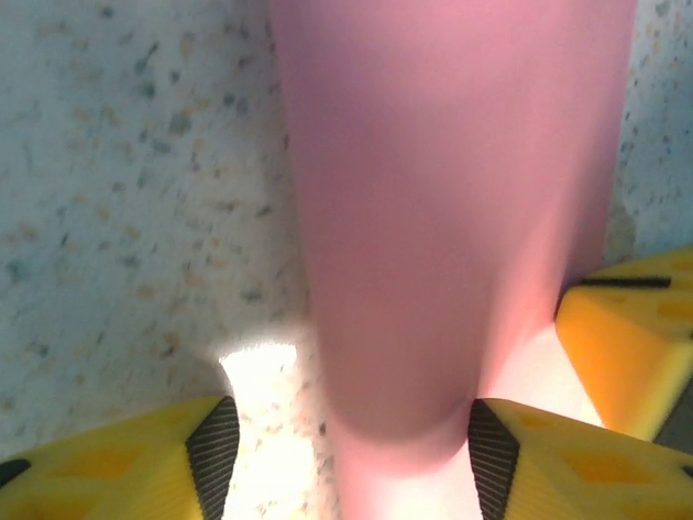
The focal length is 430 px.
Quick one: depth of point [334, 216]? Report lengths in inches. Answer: 3.4 inches
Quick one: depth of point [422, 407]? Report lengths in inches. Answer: 4.4 inches
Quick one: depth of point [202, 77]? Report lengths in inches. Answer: 2.8 inches
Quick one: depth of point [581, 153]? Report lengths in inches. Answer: 4.1 inches
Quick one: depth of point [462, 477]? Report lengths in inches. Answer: 5.1 inches
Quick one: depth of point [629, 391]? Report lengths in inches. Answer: 3.7 inches
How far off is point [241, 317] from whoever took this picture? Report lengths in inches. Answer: 3.5 inches
